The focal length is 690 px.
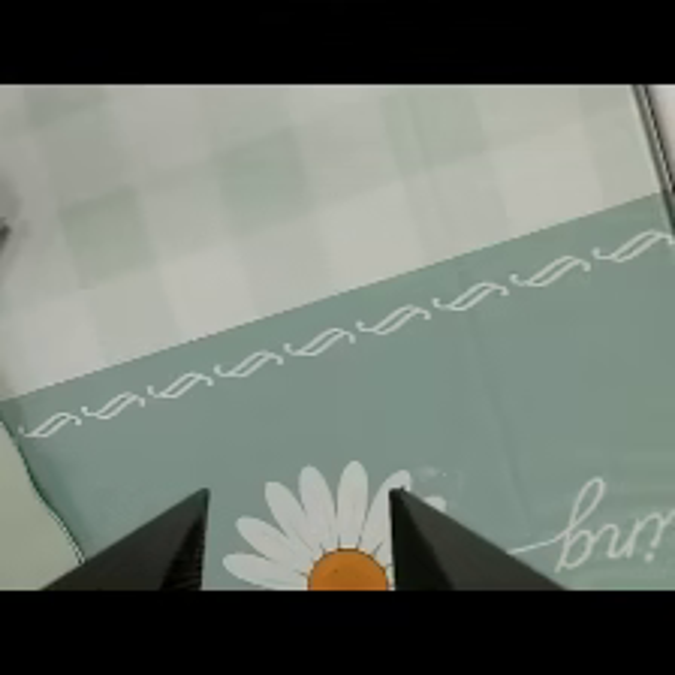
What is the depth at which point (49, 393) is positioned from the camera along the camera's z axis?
0.341 meters

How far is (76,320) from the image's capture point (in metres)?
0.337

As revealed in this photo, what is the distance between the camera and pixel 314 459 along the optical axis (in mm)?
326

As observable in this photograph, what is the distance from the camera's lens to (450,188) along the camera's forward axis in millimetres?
309

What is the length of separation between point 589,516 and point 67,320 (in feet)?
0.856

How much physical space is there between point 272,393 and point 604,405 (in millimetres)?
149

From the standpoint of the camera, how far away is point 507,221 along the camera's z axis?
0.307 metres

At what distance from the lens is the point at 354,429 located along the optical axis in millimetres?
323

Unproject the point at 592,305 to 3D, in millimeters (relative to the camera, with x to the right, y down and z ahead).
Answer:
(132, -31, 306)

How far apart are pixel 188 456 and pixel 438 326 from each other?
0.133m

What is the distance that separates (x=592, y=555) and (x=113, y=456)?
0.229 meters

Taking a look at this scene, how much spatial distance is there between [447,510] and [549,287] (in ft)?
0.364

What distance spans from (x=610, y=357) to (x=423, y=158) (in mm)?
121

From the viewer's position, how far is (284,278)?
32.2cm

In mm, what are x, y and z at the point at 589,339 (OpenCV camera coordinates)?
(132, -17, 307)

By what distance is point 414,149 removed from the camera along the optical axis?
31.0cm

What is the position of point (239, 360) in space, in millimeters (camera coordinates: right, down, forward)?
(-25, -8, 327)

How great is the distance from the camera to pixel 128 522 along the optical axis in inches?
13.39
